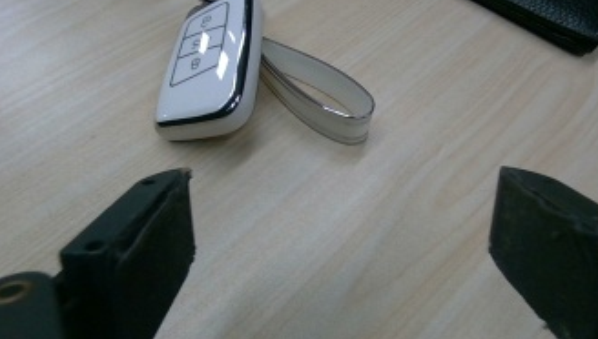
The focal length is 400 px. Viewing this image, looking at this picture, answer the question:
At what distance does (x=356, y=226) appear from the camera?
142mm

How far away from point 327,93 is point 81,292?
132 millimetres

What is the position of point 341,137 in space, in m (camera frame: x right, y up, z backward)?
(0.018, 0.013, -0.162)

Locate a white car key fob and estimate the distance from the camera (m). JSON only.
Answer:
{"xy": [205, 66], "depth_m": 0.154}

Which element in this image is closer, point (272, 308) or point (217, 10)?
point (272, 308)

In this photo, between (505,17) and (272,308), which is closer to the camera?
(272,308)

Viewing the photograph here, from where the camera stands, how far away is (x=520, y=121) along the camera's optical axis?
166 mm

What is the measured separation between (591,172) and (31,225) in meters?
0.21

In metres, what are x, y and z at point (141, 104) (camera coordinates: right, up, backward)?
(-0.068, 0.028, -0.173)

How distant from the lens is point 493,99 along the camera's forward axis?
0.17 meters

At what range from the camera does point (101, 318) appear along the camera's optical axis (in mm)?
66

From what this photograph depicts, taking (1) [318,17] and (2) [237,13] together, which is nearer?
(2) [237,13]

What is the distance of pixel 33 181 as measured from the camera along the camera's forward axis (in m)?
0.15

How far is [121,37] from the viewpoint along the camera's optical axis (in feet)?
0.64

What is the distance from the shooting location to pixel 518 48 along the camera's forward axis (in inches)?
7.49

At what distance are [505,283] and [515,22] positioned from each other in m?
0.14

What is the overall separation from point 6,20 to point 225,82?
0.14 metres

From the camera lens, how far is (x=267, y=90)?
17.6cm
